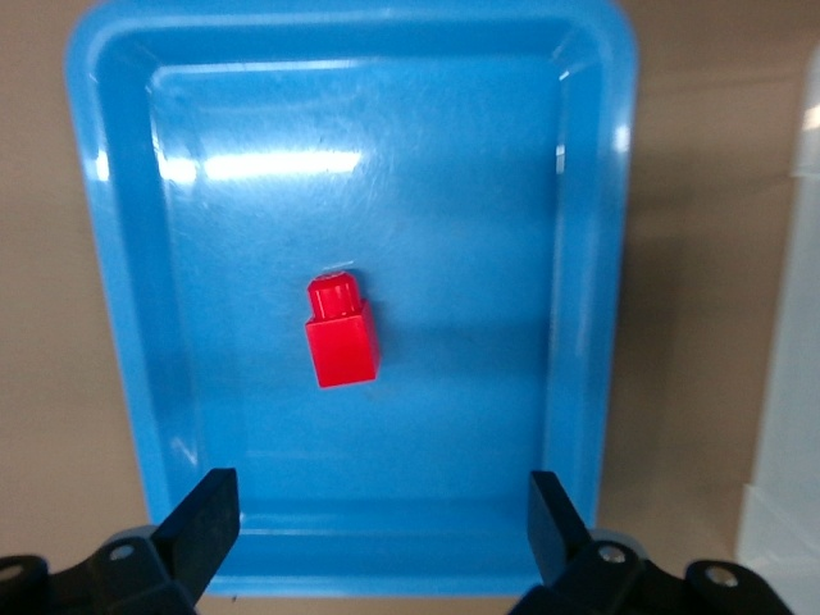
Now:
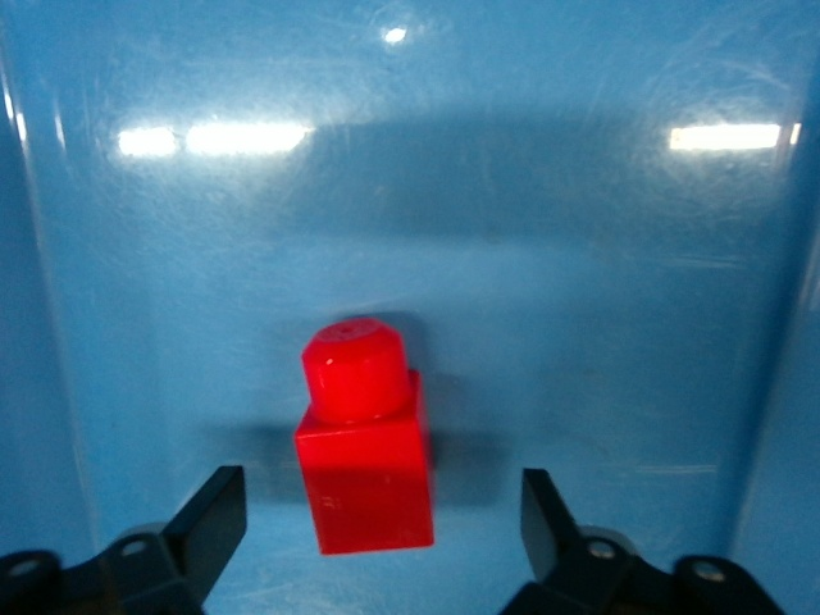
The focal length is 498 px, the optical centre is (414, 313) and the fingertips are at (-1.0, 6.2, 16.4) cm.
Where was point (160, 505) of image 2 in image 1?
[234, 388]
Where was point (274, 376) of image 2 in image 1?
[292, 306]
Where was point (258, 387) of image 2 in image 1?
[283, 313]
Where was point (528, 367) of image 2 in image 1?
[424, 294]
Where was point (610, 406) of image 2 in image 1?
[469, 314]
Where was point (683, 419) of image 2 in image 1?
[508, 320]
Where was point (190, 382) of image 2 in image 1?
[248, 313]
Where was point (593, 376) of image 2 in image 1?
[458, 298]
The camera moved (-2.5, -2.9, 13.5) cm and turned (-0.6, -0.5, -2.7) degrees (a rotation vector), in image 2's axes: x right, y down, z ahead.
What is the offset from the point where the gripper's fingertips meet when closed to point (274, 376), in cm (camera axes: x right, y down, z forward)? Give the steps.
Same point in image 1: (292, 306)
Lens distortion: small
With the camera's turn undone = (292, 306) rotated by (0.6, 0.5, 2.7) degrees = (297, 295)
Disparity in y = 295 − 376 = -81 px
Pixels from centre = 295 − 313 = -18 px
Depth = (focal length × move down − pixels from centre × move ahead) / disparity = (498 × (-2.9) − (-18) × 13.5) / (-81) = (-1444.2 − (-243)) / (-81) = -1201.2 / (-81) = 14.8 cm
Right of the camera = (x − centre x) × depth / focal length = (274 − 414) × 14.8 / 498 = -4.2 cm
Down from the camera = (y − centre y) × depth / focal length = (376 − 313) × 14.8 / 498 = 1.9 cm
From the fingertips = (right, down, depth) − fingertips = (-4.2, 1.9, 14.8) − (-1.0, 6.2, 16.4) = (-3.2, -4.3, -1.6) cm
Is that point where the fingertips would close? no
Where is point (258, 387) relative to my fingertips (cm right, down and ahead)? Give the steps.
Same point in image 1: (283, 313)
Lens distortion: small
With the camera's turn undone = (283, 313) rotated by (0.6, 0.5, 2.7) degrees = (288, 302)
Disparity in y = 302 − 387 = -85 px
Pixels from centre = 302 − 313 = -11 px
Depth = (focal length × move down − pixels from centre × move ahead) / disparity = (498 × (-2.9) − (-11) × 13.5) / (-85) = (-1444.2 − (-148.5)) / (-85) = -1295.7 / (-85) = 15.2 cm
Right of the camera = (x − centre x) × depth / focal length = (258 − 414) × 15.2 / 498 = -4.8 cm
Down from the camera = (y − centre y) × depth / focal length = (387 − 313) × 15.2 / 498 = 2.3 cm
From the fingertips = (right, down, depth) − fingertips = (-4.8, 2.3, 15.2) − (-1.0, 6.2, 16.4) = (-3.8, -3.9, -1.2) cm
Is that point where the fingertips would close? no
